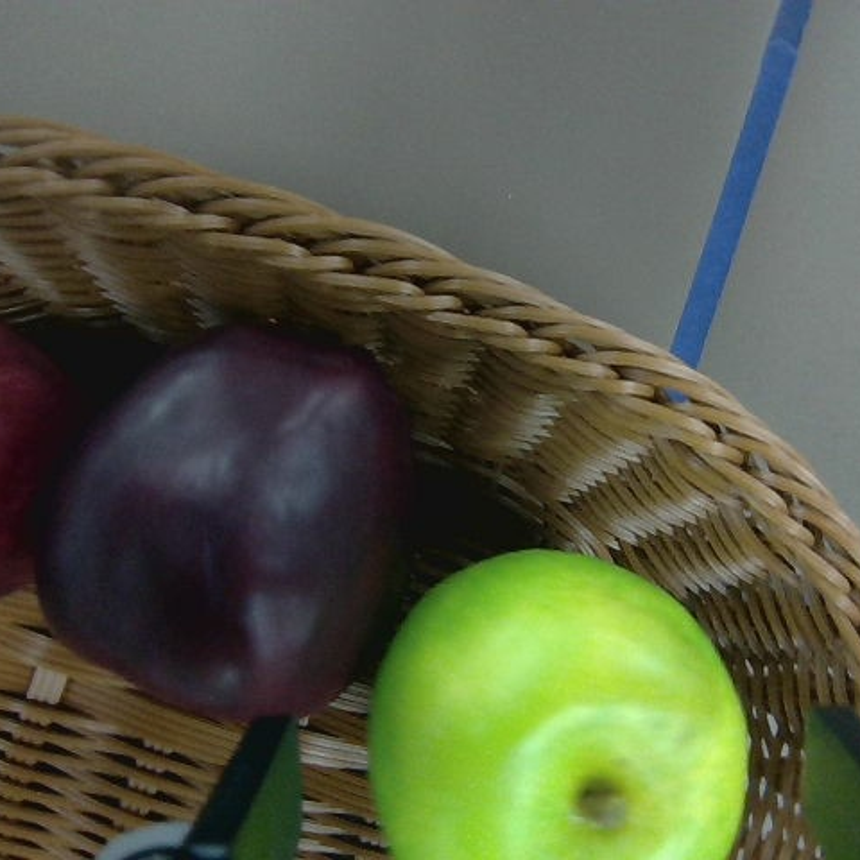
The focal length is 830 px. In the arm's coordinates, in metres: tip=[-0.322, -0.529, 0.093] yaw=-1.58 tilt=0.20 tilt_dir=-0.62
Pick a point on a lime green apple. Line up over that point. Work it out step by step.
Lime green apple: at (559, 715)
Spot straight below the gripper: (544, 726)
Offset right in the image: about 0.003 m
Offset up in the image: about 0.002 m
Image right, in the arm's axes = (cos(yaw), sin(yaw)) = (cos(-1.58), sin(-1.58)) = (-0.009, -1.000)
Image up, in the arm's axes = (-sin(yaw), cos(yaw)) = (1.000, -0.009)
Move = offset right * image right + offset up * image up = 0.003 * (-0.009, -1.000) + 0.002 * (1.000, -0.009) = (0.002, -0.003) m
Goal = tip + move = (-0.322, -0.529) + (0.002, -0.003) = (-0.320, -0.532) m
Distance to move = sqrt(0.002^2 + (-0.003)^2) = 0.004 m
Lined up to begin with (within 0.02 m)? 0.004 < 0.02, so yes
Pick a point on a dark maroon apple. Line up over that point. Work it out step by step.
Dark maroon apple: at (217, 559)
Spot straight below the gripper: (544, 726)
Offset right in the image: about -0.063 m
Offset up in the image: about 0.035 m
Image right, in the arm's axes = (cos(yaw), sin(yaw)) = (cos(-1.58), sin(-1.58)) = (-0.009, -1.000)
Image up, in the arm's axes = (-sin(yaw), cos(yaw)) = (1.000, -0.009)
Move = offset right * image right + offset up * image up = -0.063 * (-0.009, -1.000) + 0.035 * (1.000, -0.009) = (0.036, 0.063) m
Goal = tip + move = (-0.322, -0.529) + (0.036, 0.063) = (-0.286, -0.466) m
Distance to move = sqrt(0.036^2 + 0.063^2) = 0.073 m
Lined up to begin with (within 0.02 m)? 0.073 >= 0.02, so no
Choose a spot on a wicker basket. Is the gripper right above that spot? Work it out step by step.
Wicker basket: at (38, 219)
Spot straight below the gripper: (544, 726)
Offset right in the image: about -0.105 m
Offset up in the image: about 0.108 m
Image right, in the arm's axes = (cos(yaw), sin(yaw)) = (cos(-1.58), sin(-1.58)) = (-0.009, -1.000)
Image up, in the arm's axes = (-sin(yaw), cos(yaw)) = (1.000, -0.009)
Move = offset right * image right + offset up * image up = -0.105 * (-0.009, -1.000) + 0.108 * (1.000, -0.009) = (0.109, 0.104) m
Goal = tip + move = (-0.322, -0.529) + (0.109, 0.104) = (-0.213, -0.425) m
Distance to move = sqrt(0.109^2 + 0.104^2) = 0.151 m
Lined up (within 0.02 m)? 0.151 >= 0.02, so no
